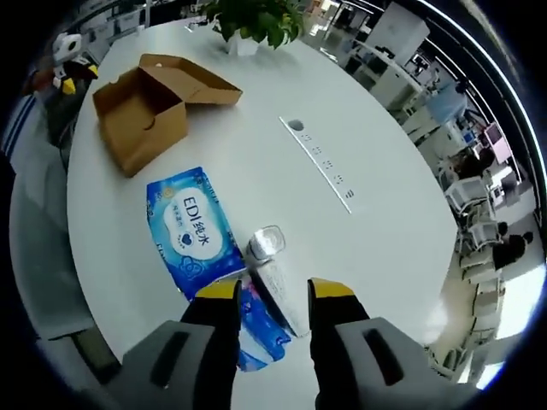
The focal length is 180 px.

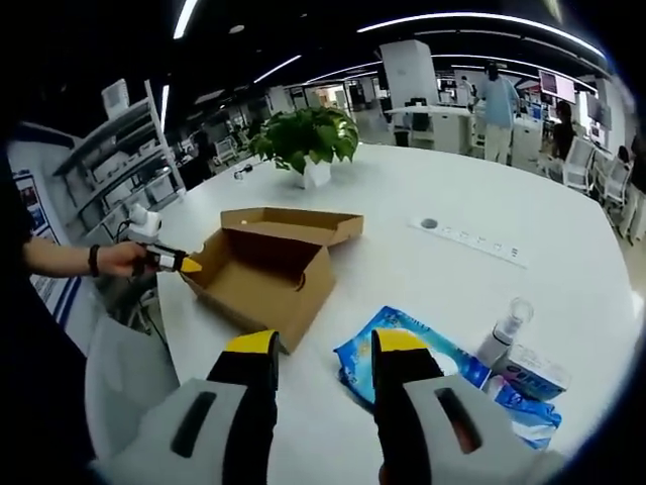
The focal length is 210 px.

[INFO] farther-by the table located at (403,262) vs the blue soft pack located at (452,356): 0.188 m
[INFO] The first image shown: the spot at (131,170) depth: 0.254 m
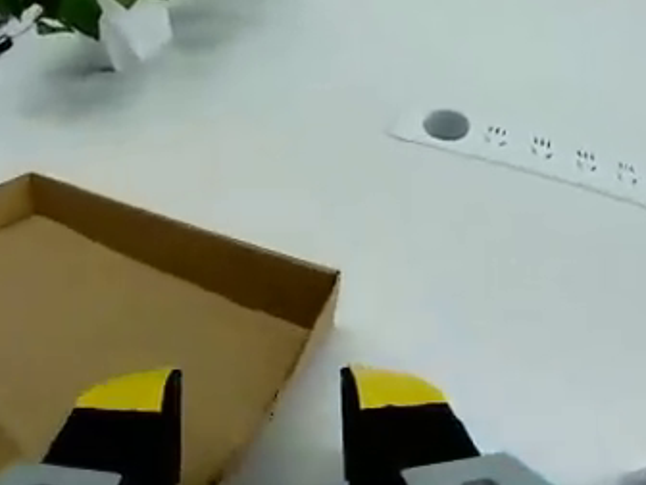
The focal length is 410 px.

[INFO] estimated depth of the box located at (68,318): 0.204 m
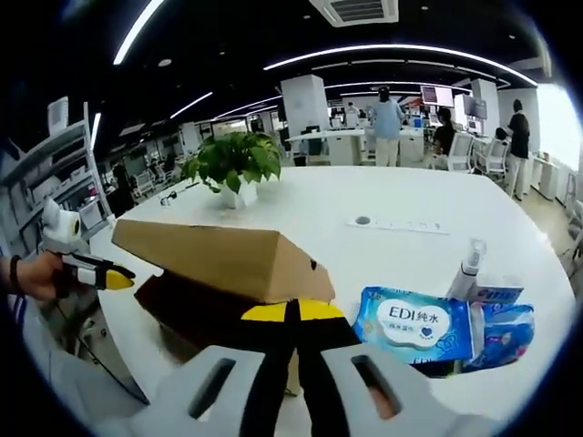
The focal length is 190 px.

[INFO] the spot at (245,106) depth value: 5.280 m
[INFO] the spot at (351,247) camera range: 0.410 m
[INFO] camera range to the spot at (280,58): 3.229 m
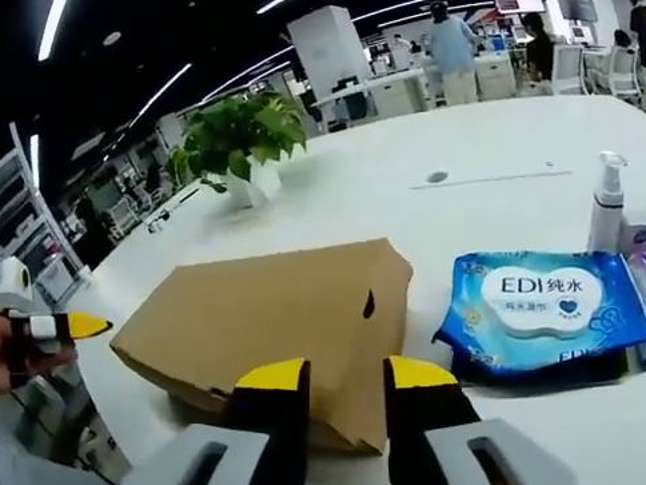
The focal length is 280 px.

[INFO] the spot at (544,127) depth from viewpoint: 0.472 m
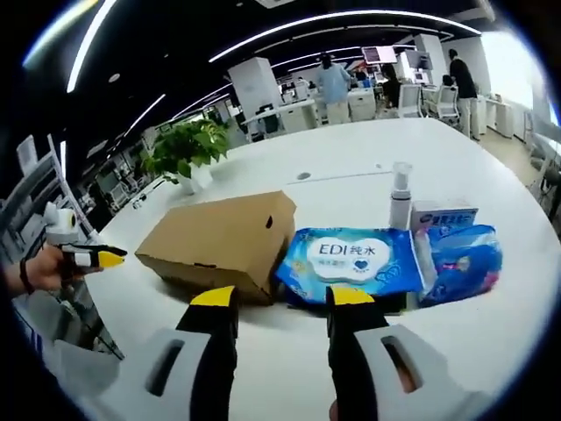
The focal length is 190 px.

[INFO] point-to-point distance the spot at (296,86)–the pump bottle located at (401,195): 5.454 m
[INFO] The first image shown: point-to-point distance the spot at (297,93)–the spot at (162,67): 0.432 m
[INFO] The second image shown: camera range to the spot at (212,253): 0.449 m
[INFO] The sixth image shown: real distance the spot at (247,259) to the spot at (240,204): 0.116 m
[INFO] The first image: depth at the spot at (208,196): 0.262 m
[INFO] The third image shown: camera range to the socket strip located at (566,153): 0.297 m
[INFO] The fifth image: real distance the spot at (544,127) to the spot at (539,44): 1.859 m
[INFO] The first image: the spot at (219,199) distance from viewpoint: 0.303 m
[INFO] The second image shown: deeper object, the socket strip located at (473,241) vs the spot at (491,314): the socket strip located at (473,241)
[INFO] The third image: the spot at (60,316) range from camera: 0.204 m
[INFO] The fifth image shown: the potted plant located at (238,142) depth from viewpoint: 0.598 m
